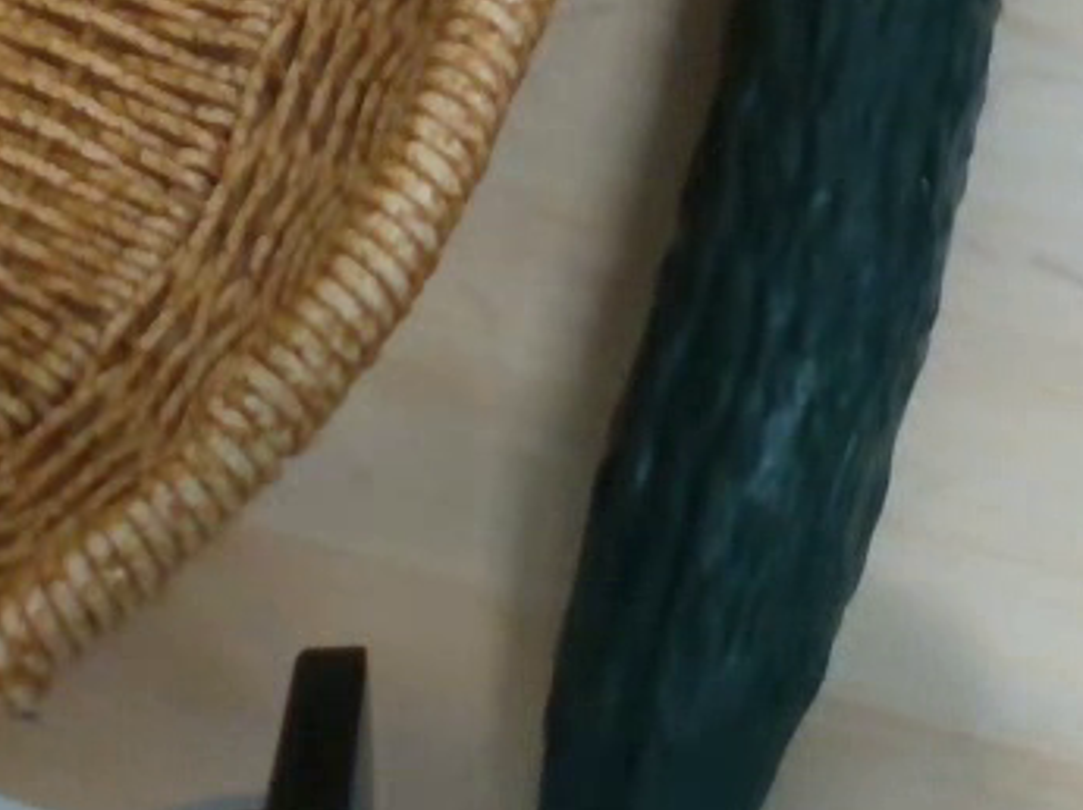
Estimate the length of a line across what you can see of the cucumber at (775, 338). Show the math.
Real span: about 3.3 cm
Endpoints: (653, 308), (918, 374)
Apparent span = sqrt((918 - 653)^2 + (374 - 308)^2) = 273 px
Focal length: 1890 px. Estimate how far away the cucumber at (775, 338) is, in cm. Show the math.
Distance = focal length * real span / apparent span = 1890 * 3.3 / 273 = 22.8 cm
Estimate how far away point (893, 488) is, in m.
0.264
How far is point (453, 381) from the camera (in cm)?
27.0
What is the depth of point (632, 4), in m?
0.281
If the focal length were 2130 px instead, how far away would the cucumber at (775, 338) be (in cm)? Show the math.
Distance = focal length * real span / apparent span = 2130 * 3.3 / 273 = 25.7 cm
